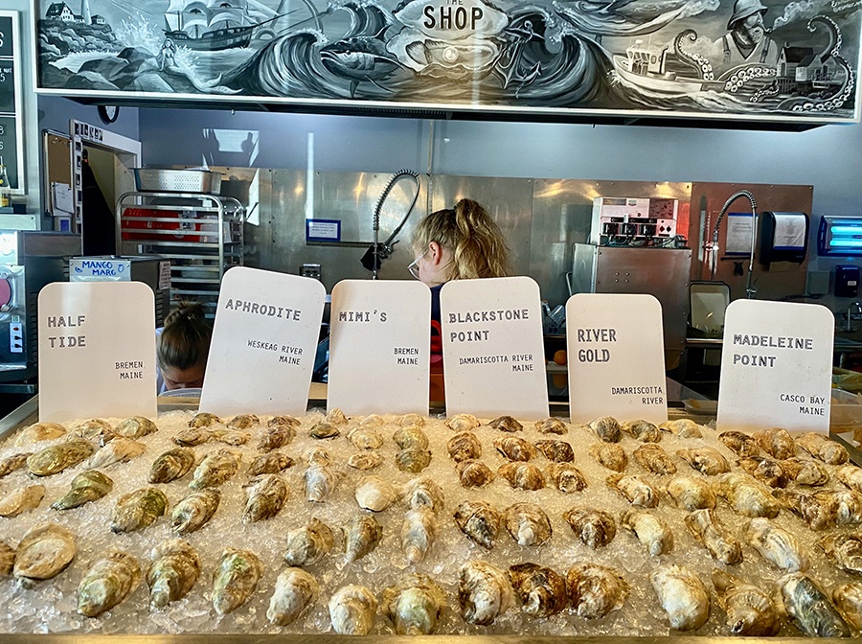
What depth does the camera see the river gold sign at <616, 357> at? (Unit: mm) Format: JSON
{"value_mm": 1954}
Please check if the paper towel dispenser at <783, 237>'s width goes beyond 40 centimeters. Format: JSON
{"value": false}
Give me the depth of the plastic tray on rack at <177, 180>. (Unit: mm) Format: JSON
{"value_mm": 4452}
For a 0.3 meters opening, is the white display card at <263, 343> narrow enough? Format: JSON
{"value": true}
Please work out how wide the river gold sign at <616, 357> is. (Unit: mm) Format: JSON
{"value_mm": 200}
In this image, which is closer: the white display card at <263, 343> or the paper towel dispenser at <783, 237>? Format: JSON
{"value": "white display card"}
